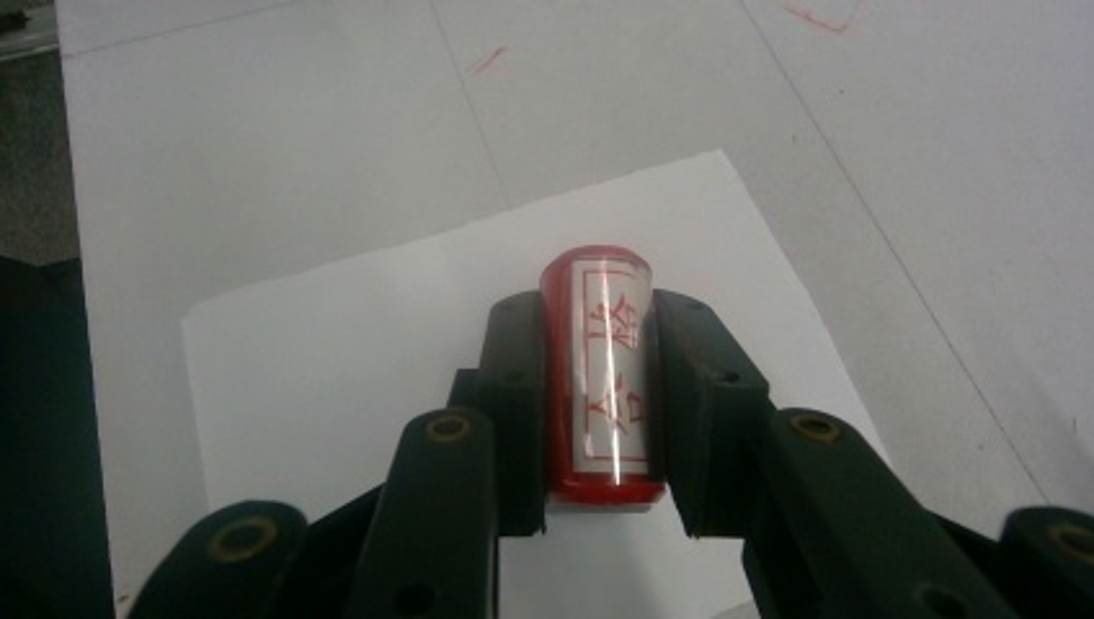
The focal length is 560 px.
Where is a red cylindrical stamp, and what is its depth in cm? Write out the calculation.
Pixel: (594, 284)
Edge pixels: (593, 246), (606, 503)
Size in the image = sqrt((606 - 593)^2 + (503 - 246)^2) = 257 px
Real size: about 4.5 cm
Depth = focal length * real size / size in the image = 560 * 4.5 / 257 = 9.8 cm
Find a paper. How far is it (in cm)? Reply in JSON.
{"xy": [328, 349], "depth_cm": 13.2}
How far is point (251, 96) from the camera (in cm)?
15.7
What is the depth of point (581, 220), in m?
0.146
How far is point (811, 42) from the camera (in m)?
0.170
